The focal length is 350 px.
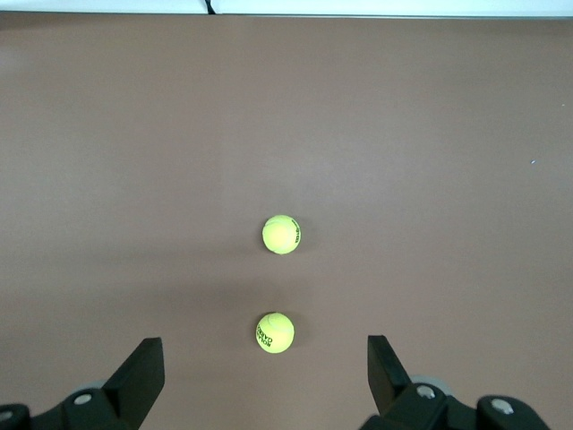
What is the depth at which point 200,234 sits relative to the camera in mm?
640

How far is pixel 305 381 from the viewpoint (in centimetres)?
65.6

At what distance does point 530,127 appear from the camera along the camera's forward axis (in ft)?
2.110

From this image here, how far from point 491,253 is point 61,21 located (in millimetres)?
899

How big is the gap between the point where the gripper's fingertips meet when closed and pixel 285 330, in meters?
0.455

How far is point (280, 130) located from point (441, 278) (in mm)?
410

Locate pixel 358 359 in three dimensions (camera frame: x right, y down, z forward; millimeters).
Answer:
(133, 272, 655)

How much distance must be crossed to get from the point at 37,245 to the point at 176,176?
0.943ft

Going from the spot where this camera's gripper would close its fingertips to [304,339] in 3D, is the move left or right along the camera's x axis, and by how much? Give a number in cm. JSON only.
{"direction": "right", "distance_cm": 4.1}

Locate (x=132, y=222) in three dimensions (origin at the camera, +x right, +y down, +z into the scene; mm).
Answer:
(-288, 11, 636)

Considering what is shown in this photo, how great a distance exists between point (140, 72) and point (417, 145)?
1.725 feet

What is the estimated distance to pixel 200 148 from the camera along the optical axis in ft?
2.079

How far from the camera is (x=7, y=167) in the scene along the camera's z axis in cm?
62.6

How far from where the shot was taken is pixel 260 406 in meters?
0.656

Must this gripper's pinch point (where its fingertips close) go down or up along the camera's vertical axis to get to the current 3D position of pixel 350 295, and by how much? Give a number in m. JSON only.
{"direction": "down", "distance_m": 0.088}

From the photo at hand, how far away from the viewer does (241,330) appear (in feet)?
2.129

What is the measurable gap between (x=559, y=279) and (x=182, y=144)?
757 mm

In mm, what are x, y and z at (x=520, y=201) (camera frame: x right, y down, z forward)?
(439, -29, 649)

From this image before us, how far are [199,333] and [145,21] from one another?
57.9 centimetres

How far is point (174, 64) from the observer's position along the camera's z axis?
62.5 centimetres

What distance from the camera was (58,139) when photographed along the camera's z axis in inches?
24.67

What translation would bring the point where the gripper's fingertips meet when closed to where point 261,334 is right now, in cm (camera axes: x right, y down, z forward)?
(-3.5, 14.4, 43.2)
